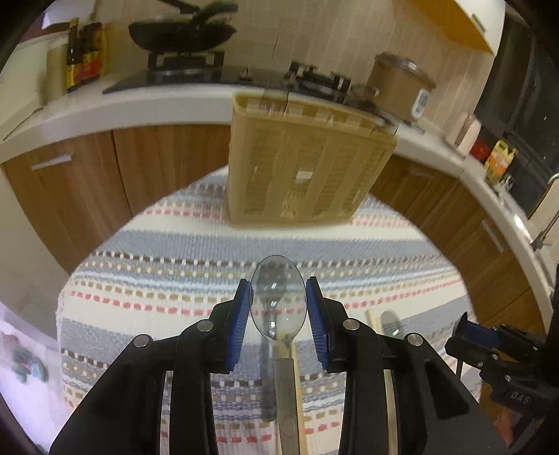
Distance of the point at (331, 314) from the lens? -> About 8.5 centimeters
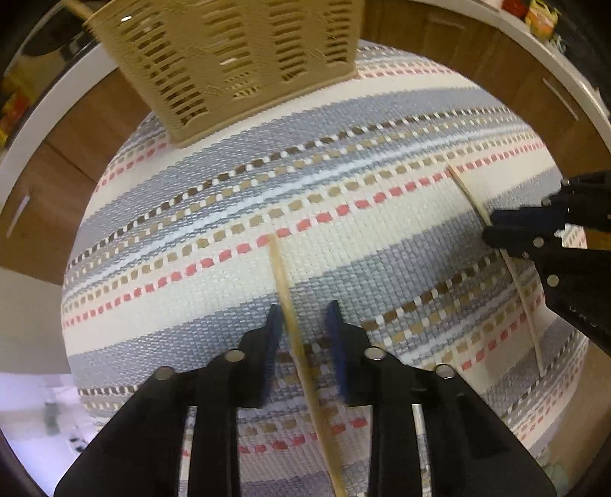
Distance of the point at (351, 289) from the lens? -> About 13.2 centimeters
